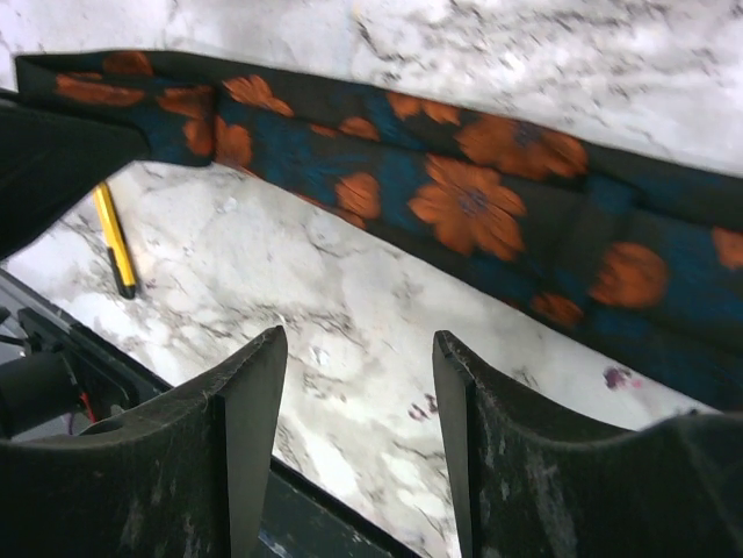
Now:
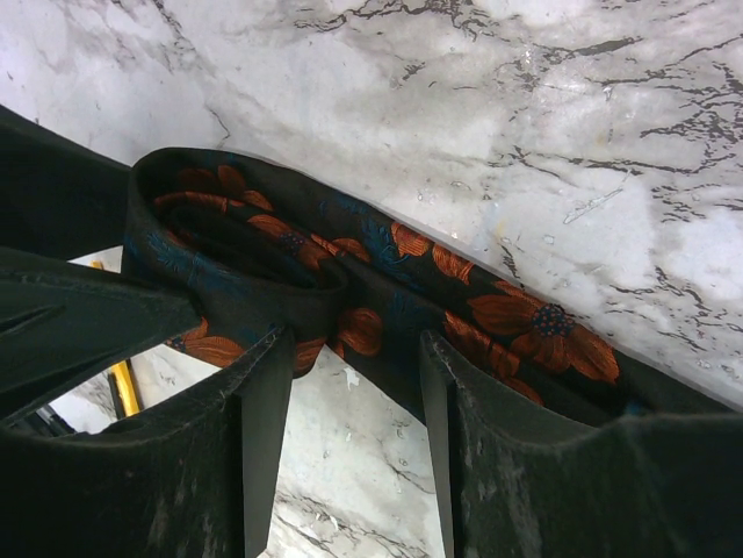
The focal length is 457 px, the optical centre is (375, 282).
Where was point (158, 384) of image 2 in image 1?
[146, 250]
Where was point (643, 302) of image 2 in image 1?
[447, 30]
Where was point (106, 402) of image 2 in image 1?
[109, 288]
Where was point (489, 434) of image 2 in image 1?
on the gripper
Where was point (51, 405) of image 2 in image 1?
[68, 312]
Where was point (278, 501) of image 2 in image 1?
[241, 320]
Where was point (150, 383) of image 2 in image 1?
[140, 252]
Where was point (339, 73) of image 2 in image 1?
out of view
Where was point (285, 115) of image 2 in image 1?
out of view
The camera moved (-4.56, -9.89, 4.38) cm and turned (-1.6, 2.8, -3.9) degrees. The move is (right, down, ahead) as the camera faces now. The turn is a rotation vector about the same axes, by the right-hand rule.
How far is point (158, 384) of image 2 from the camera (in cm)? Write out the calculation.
Match in image 1: (146, 250)
Lens distortion: small
Without the rotation = (146, 250) rotated by (1.6, -2.8, 3.9) degrees = (120, 219)
Disparity in y = 219 - 384 = -165 px
Pixels from centre = 219 - 282 = -63 px
Depth = (focal length × move down - pixels from centre × move ahead) / disparity = (457 × (-9.89) - (-63) × 4.38) / (-165) = (-4519.73 - (-275.94)) / (-165) = -4243.79 / (-165) = 25.7 cm
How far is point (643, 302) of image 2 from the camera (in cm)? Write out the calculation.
Match in image 1: (447, 30)
Lens distortion: small
Without the rotation = (447, 30) rotated by (1.6, -2.8, 3.9) degrees = (443, 20)
Disparity in y = 20 - 302 = -282 px
Pixels from centre = 20 - 282 = -262 px
Depth = (focal length × move down - pixels from centre × move ahead) / disparity = (457 × (-9.89) - (-262) × 4.38) / (-282) = (-4519.73 - (-1147.56)) / (-282) = -3372.17 / (-282) = 12.0 cm
